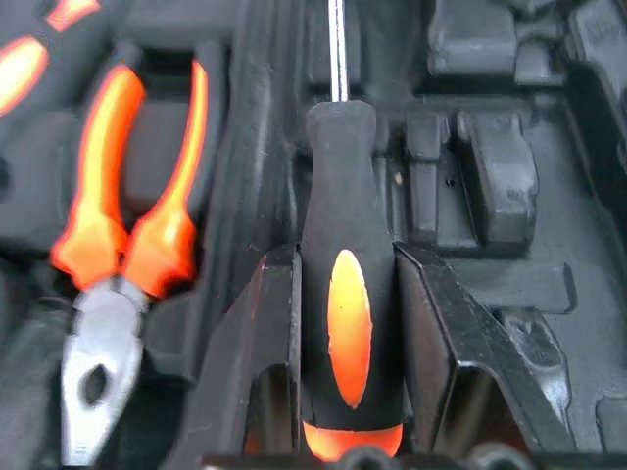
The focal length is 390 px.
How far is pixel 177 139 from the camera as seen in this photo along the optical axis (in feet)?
0.470

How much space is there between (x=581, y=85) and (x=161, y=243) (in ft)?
0.545

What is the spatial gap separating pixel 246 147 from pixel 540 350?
0.109m

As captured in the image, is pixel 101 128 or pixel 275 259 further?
pixel 101 128

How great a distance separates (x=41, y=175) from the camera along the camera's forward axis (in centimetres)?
13.4

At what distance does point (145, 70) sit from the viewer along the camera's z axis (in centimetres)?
16.0

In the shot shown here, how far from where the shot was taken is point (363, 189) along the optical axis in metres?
0.084

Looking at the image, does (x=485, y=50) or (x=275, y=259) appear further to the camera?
(x=485, y=50)

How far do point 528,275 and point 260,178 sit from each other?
9.6 centimetres

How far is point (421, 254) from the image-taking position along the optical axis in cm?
8.2

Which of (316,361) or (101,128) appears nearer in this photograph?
(316,361)

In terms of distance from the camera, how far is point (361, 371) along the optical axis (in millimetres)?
77

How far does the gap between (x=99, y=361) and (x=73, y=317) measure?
0.018 meters

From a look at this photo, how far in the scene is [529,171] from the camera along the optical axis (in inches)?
4.99

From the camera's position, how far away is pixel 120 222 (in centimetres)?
12.9

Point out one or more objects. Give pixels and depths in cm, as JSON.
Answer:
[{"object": "black-and-orange screwdriver", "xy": [347, 295], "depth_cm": 7.7}]

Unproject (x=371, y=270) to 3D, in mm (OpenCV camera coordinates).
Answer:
(12, 7, 79)

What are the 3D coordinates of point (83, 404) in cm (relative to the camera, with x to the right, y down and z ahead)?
(-6.4, 4.7, 10.6)
